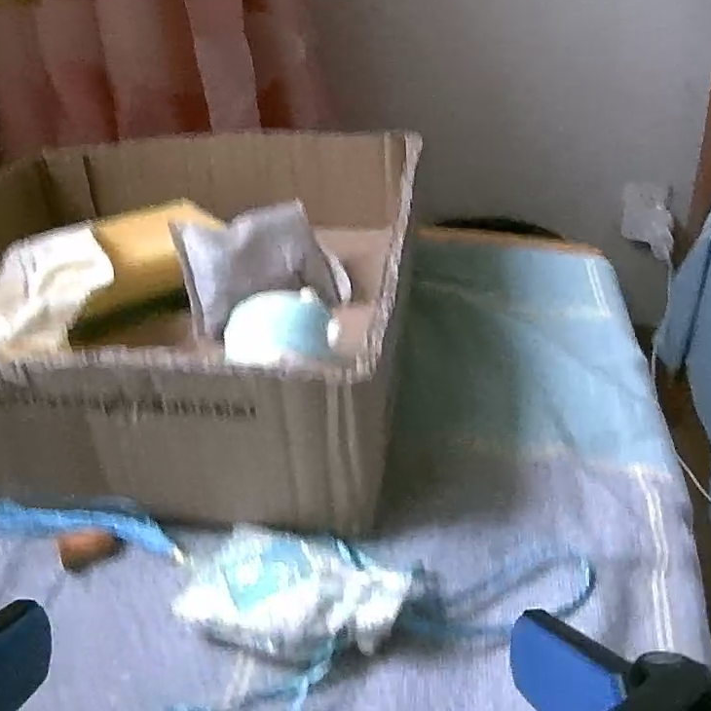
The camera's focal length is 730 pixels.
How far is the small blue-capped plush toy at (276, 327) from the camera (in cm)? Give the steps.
Real size ~ 4.4 cm
Edge pixels: (223, 334), (334, 320)
Size in pixels = sqrt((334 - 223)**2 + (334 - 320)**2) = 112 px
Distance from the camera = focal length * real size / size in pixels = 730 * 4.4 / 112 = 28.7 cm
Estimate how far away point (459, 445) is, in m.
0.299
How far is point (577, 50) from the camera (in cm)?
91.2
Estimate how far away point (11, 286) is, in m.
0.362
